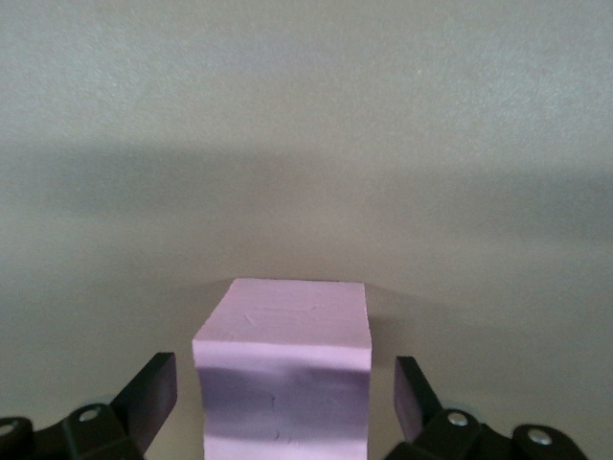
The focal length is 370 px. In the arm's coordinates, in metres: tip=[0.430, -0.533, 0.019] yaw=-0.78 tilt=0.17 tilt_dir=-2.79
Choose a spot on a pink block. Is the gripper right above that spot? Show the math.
Pink block: pixel (284, 374)
Spot straight below the gripper: (286, 374)
Gap right in the picture ≈ 0.006 m
Gap up in the picture ≈ 0.023 m
Picture right, in the arm's axes = (cos(yaw), sin(yaw)) = (cos(-0.78), sin(-0.78)) = (0.711, -0.703)
Picture up, in the arm's axes = (-sin(yaw), cos(yaw)) = (0.703, 0.711)
Move = gap right × picture right + gap up × picture up = 0.006 × (0.711, -0.703) + 0.023 × (0.703, 0.711) = (0.020, 0.012) m
Goal = tip + move = (0.430, -0.533) + (0.020, 0.012) = (0.450, -0.521) m
Length of the move = √(0.020² + 0.012²) = 0.023 m
Lined up (within 0.02 m)? 0.023 ≥ 0.02, so no
